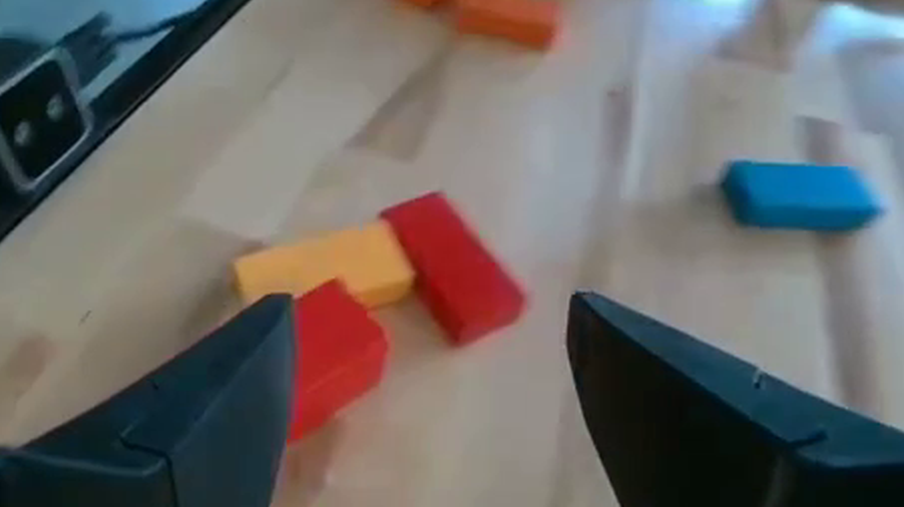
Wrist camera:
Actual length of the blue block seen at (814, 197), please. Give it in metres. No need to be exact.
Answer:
0.07 m.
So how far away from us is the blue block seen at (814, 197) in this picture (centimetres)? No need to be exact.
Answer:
29 cm.
